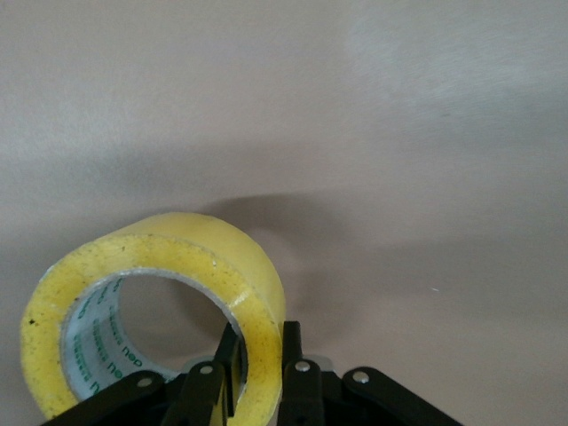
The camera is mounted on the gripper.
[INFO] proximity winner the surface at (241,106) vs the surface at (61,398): The surface at (61,398)
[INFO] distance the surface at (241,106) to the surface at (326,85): 0.051 m
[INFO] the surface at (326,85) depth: 0.198 m
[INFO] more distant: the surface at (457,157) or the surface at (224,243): The surface at (457,157)
